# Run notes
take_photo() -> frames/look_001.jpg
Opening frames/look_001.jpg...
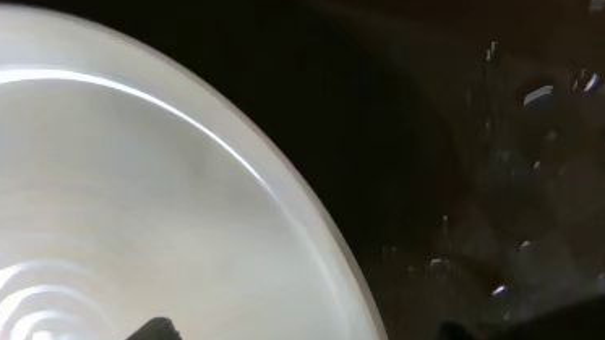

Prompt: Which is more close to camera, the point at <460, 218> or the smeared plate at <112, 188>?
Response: The point at <460, 218>

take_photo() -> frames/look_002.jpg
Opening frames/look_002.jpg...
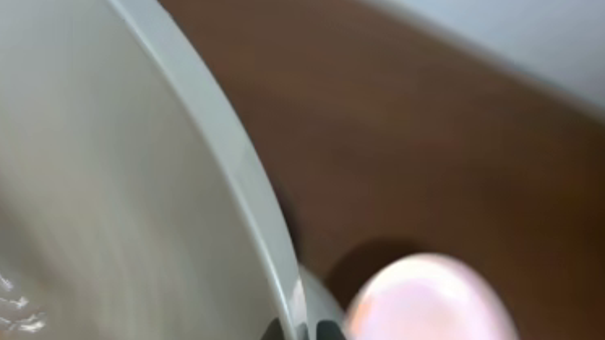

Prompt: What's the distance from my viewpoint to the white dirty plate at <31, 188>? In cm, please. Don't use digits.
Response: Twelve centimetres

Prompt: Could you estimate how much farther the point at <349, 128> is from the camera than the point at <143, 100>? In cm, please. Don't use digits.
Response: Thirty-five centimetres

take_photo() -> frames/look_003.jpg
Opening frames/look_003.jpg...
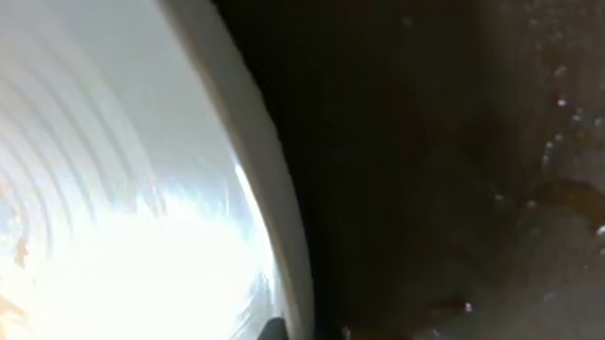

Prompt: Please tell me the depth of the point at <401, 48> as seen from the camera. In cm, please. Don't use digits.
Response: Seven centimetres

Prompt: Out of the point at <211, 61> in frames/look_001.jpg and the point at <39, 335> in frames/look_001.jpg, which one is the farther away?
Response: The point at <39, 335> in frames/look_001.jpg

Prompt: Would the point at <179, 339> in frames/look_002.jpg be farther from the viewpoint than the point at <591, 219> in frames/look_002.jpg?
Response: No

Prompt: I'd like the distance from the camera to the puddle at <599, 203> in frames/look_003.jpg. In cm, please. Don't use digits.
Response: Seven centimetres

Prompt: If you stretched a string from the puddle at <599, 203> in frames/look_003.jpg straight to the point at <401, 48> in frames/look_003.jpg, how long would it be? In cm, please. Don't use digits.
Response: Three centimetres

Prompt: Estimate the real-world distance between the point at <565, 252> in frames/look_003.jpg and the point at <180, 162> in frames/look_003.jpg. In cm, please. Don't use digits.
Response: Six centimetres

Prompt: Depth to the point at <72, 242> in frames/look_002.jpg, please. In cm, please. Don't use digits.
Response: Thirteen centimetres

